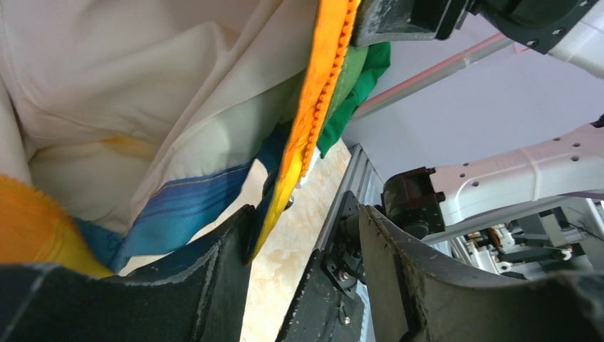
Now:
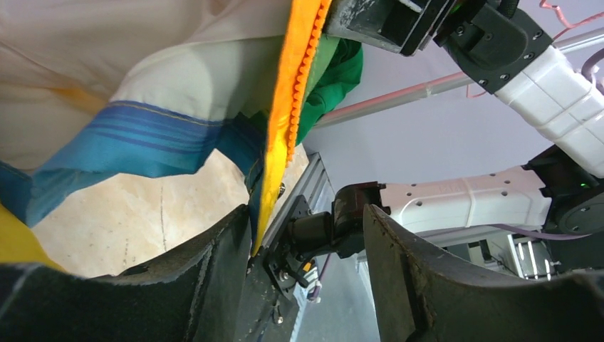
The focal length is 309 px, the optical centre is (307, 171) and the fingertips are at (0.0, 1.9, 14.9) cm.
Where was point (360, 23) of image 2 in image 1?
[388, 21]
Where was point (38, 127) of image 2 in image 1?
[95, 179]
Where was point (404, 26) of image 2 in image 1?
[437, 7]
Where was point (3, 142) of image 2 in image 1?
[70, 199]
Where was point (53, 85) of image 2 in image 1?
[100, 138]
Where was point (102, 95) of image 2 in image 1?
[143, 139]
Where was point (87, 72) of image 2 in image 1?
[125, 122]
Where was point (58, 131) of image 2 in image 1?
[112, 179]
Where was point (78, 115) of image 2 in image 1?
[127, 161]
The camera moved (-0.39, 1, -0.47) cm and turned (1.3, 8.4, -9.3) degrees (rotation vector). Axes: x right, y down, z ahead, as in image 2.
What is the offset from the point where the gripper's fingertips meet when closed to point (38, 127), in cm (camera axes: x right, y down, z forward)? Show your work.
In image 1: (95, 179)
Lens distortion: small
Corrected for the turn = (95, 179) rotated by (-1.3, -8.4, 9.3) degrees = (22, 145)
Disparity in y = 145 - 127 = 18 px
Pixels from centre = 145 - 171 = -26 px
Depth = (focal length · move down - pixels from centre · move ahead) / disparity = (309 · 1 - (-26) · (-0.47)) / 18 = (309 - 12.22) / 18 = 296.78 / 18 = 16.5 cm
Right of the camera ≈ -14.6 cm
Down from the camera ≈ -2.4 cm
Offset = (right, down, depth) - fingertips = (-14.6, -2.4, 16.5) - (0.0, 1.9, 14.9) = (-14.6, -4.3, 1.6) cm
Would closing now pinch that exact spot? no
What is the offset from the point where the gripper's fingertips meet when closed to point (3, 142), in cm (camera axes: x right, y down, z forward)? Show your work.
In image 1: (70, 199)
Lens distortion: small
Corrected for the turn = (70, 199) rotated by (-1.3, -8.4, 9.3) degrees = (-14, 162)
Disparity in y = 162 - 142 = 20 px
Pixels from centre = 162 - 171 = -9 px
Depth = (focal length · move down - pixels from centre · move ahead) / disparity = (309 · 1 - (-9) · (-0.47)) / 20 = (309 - 4.23) / 20 = 304.77 / 20 = 15.2 cm
Right of the camera ≈ -15.2 cm
Down from the camera ≈ -1.4 cm
Offset = (right, down, depth) - fingertips = (-15.2, -1.4, 15.2) - (0.0, 1.9, 14.9) = (-15.2, -3.3, 0.3) cm
Would closing now pinch that exact spot? no
